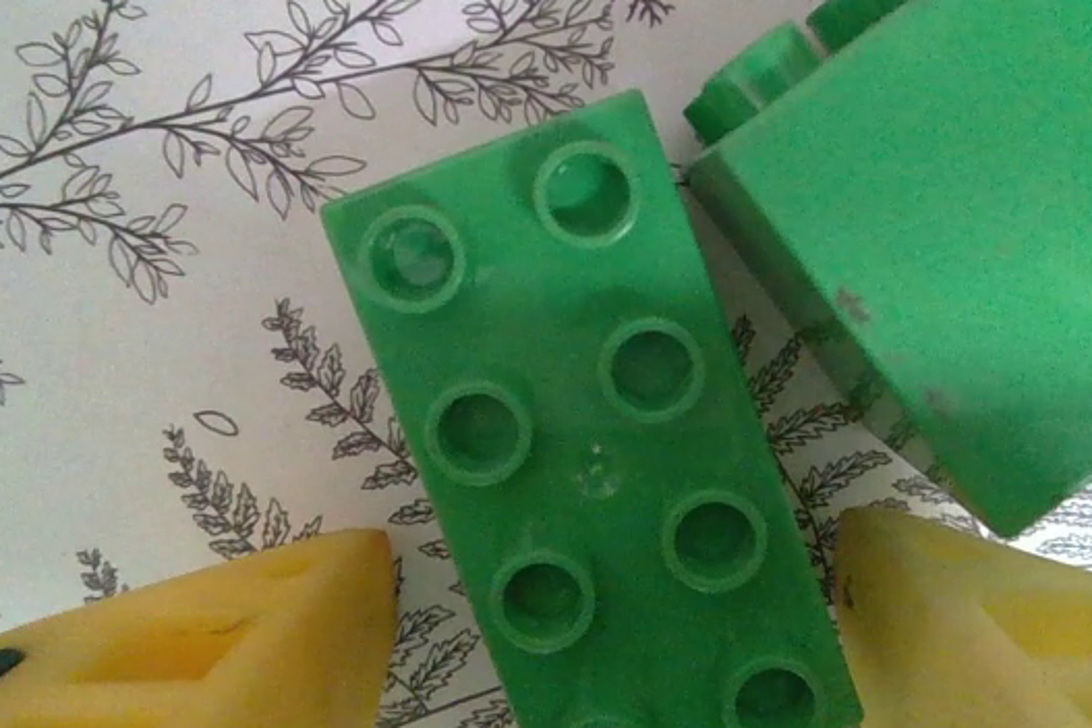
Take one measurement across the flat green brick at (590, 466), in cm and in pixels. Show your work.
True span: about 3.0 cm
Endpoints: (440, 522), (753, 406)
Span in the image = sqrt((753 - 440)^2 + (522 - 406)^2) = 334 px
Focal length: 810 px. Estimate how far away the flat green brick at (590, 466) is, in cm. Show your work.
Depth = focal length * true span / span in the image = 810 * 3.0 / 334 = 7.3 cm
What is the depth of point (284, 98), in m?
0.091
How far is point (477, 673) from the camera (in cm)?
9.5
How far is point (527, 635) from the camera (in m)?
0.071
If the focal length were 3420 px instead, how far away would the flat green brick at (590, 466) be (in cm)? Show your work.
Depth = focal length * true span / span in the image = 3420 * 3.0 / 334 = 30.7 cm
